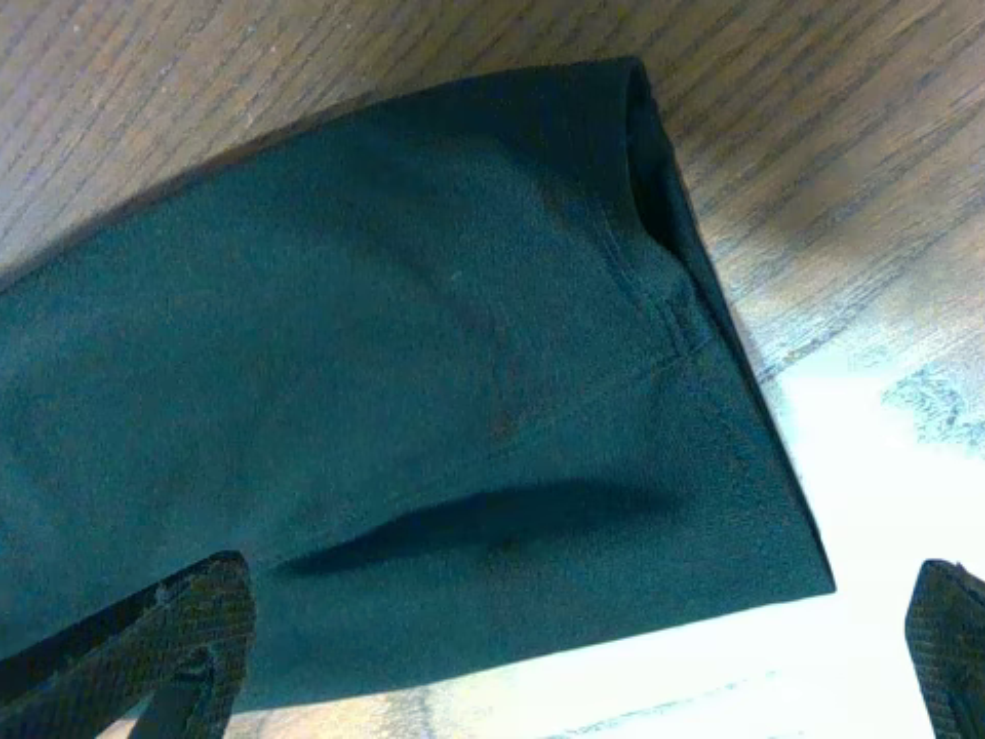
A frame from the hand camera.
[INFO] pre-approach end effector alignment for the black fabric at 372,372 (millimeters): 49 left and 4 up
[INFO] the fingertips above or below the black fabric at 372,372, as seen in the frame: below
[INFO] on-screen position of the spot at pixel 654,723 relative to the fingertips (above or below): below
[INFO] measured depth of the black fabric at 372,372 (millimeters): 158
